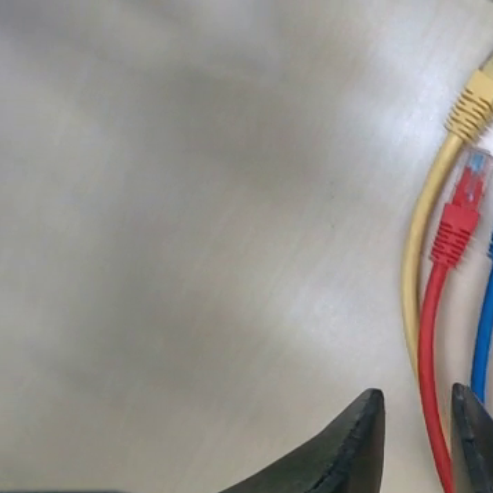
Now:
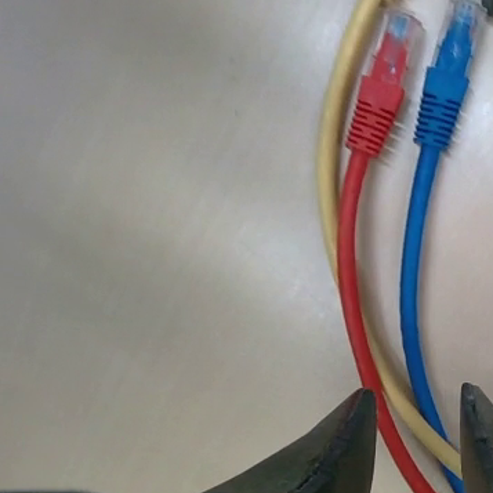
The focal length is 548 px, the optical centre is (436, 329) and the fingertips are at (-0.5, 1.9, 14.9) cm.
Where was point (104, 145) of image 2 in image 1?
[219, 247]
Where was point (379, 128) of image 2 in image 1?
[458, 245]
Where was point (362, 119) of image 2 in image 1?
[443, 238]
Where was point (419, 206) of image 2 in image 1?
[489, 311]
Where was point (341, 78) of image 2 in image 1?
[427, 200]
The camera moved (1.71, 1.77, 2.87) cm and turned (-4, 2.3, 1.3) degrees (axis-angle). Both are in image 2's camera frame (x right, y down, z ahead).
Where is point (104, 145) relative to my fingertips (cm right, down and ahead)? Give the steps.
In image 1: (219, 247)
Lens distortion: small
Corrected for the turn = (219, 247) rotated by (4, -2.3, -1.3) degrees = (188, 211)
Shift in x = 188 − 104 = 84 px
Pixels from centre = 188 − 436 = -248 px
Depth = (focal length × move right − pixels from centre × move ahead) / shift = (548 × 1.71 − (-248) × 2.87) / 84 = (937.08 − (-711.76)) / 84 = 1648.84 / 84 = 19.6 cm
Right of the camera ≈ -12.1 cm
Down from the camera ≈ -6.7 cm
Offset = (right, down, depth) − fingertips = (-12.1, -6.7, 19.6) − (-0.5, 1.9, 14.9) = (-11.6, -8.6, 4.7) cm
Would closing now pinch that exact spot? no
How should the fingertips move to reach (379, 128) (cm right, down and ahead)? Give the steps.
In image 1: (458, 245)
Lens distortion: small
Corrected for the turn = (458, 245) rotated by (4, -2.3, -1.3) degrees = (434, 205)
Shift in y = 205 − 128 = 77 px
Pixels from centre = 205 − 329 = -124 px
Depth = (focal length × move down − pixels from centre × move ahead) / shift = (548 × 1.77 − (-124) × 2.87) / 77 = (969.96 − (-355.88)) / 77 = 1325.84 / 77 = 17.2 cm
Right of the camera = (x − centre x) × depth / focal length = (379 − 436) × 17.2 / 548 = -1.8 cm
Down from the camera = (y − centre y) × depth / focal length = (128 − 329) × 17.2 / 548 = -6.3 cm
Offset = (right, down, depth) − fingertips = (-1.8, -6.3, 17.2) − (-0.5, 1.9, 14.9) = (-1.3, -8.2, 2.3) cm
Would closing now pinch that exact spot? no
